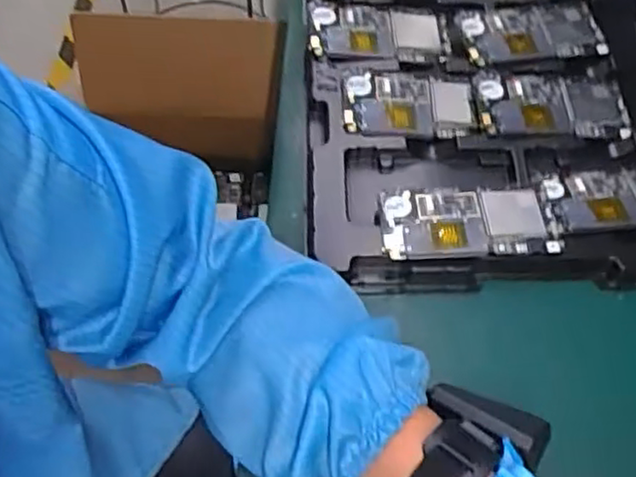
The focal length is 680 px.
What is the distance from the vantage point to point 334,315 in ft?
1.336

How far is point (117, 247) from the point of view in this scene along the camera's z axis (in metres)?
0.361

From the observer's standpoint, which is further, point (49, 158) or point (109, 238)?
point (109, 238)

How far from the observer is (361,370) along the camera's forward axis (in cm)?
37.4

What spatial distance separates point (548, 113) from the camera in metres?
0.550

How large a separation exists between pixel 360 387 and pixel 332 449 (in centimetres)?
3.6

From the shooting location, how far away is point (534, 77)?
56.9cm

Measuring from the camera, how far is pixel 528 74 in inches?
22.42

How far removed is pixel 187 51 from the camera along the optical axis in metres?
1.186

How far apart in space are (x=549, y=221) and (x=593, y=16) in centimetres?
23.4

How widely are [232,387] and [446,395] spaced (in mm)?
132

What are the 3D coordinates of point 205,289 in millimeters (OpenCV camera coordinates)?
(-65, 29, 392)

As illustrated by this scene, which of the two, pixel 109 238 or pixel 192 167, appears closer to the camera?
pixel 109 238

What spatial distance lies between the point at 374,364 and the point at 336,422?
38mm

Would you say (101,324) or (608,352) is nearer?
(101,324)

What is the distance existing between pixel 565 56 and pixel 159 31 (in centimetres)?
78.7

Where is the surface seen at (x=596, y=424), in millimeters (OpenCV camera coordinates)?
(181, 121, 443)

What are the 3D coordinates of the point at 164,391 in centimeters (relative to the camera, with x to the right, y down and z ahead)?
(-14.1, 14.0, 62.3)

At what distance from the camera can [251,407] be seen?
1.330 feet

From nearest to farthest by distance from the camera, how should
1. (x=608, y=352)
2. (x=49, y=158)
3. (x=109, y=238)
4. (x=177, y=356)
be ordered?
(x=49, y=158)
(x=109, y=238)
(x=177, y=356)
(x=608, y=352)

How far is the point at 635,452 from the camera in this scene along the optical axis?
0.433m

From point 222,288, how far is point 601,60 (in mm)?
395

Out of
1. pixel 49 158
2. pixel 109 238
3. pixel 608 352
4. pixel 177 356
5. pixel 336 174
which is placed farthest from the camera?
pixel 336 174
